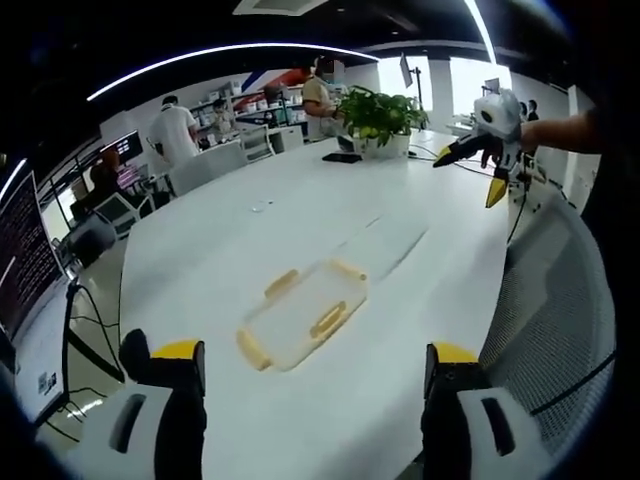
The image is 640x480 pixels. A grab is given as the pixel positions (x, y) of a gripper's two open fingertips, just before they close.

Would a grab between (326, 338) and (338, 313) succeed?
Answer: No

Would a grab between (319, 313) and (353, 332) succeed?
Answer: Yes

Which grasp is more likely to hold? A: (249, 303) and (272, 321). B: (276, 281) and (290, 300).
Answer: B

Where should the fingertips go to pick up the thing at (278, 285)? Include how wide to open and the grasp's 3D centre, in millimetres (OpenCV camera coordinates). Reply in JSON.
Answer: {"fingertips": [[260, 305], [307, 276]], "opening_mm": 85, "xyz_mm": [-47, 65, 310]}

